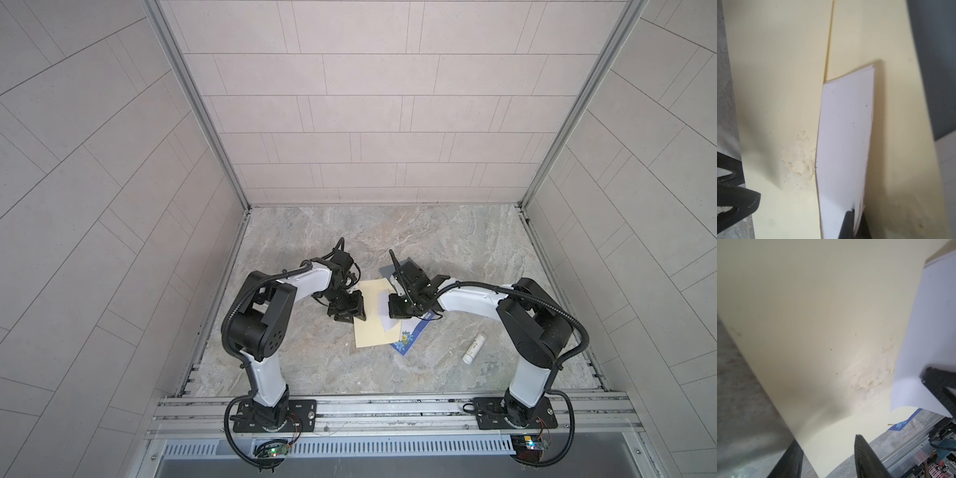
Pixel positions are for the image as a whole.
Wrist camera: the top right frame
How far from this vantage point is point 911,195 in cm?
7.5

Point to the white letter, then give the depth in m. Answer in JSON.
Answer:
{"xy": [845, 140], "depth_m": 0.092}

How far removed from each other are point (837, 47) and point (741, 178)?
14.5 centimetres

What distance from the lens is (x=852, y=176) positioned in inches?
3.62

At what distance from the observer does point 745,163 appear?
160mm

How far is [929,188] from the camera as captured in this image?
70mm

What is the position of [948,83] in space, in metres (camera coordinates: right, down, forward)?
(0.050, -0.015, 0.063)

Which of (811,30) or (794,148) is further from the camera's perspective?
(794,148)

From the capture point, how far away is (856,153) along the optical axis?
3.49 inches

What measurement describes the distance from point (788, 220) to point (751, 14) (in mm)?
159

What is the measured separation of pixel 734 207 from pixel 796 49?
0.375 feet

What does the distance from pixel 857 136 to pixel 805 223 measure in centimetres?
9.0

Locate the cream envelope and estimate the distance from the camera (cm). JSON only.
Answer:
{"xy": [779, 83], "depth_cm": 11.8}

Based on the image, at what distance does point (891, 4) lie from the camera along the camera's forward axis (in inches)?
2.83

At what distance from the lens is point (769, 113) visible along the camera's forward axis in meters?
0.128

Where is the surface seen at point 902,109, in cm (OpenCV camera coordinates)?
(3.4, -0.4, 7.3)

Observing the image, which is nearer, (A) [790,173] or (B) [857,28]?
(B) [857,28]

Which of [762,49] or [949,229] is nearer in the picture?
[949,229]

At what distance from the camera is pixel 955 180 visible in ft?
0.209
